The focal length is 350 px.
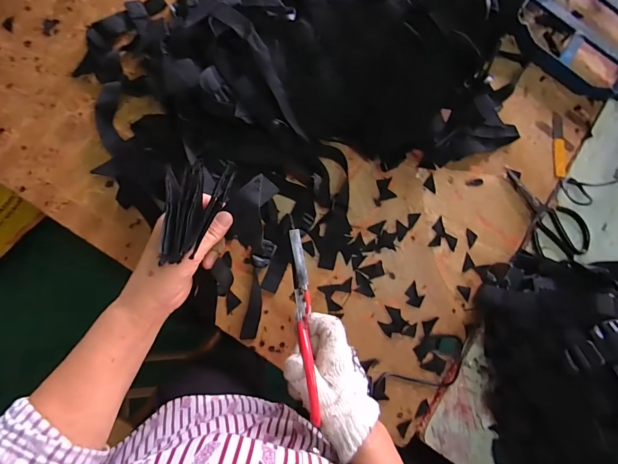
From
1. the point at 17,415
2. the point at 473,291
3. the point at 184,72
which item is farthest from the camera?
the point at 473,291

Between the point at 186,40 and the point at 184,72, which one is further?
the point at 186,40

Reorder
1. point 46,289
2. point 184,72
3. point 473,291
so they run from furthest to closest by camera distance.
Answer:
1. point 46,289
2. point 473,291
3. point 184,72

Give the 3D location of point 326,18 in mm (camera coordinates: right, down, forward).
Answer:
(25, -282, 453)

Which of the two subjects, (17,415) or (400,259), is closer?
(17,415)

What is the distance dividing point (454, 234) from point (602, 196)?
26.1cm

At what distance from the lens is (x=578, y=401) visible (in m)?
0.416

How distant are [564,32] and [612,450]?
61.9 cm

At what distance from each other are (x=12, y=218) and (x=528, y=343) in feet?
4.251

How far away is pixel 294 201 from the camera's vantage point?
544 millimetres

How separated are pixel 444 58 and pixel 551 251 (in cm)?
34.3

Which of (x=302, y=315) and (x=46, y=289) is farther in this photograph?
(x=46, y=289)

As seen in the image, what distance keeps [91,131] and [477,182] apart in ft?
1.957

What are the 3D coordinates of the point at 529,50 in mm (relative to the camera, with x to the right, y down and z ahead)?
(355, -291, 531)

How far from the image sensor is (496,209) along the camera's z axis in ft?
1.844

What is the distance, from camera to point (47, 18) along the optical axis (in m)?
0.544

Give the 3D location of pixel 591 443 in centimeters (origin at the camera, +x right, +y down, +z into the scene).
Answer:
(34.2, 25.4, 41.8)

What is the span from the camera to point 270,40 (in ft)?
1.517

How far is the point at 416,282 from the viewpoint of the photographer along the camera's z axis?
21.72 inches

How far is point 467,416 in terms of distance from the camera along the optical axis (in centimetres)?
53.7

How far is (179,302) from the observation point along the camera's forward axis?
368mm

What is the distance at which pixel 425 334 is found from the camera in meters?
0.549

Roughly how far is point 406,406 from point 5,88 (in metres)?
0.760
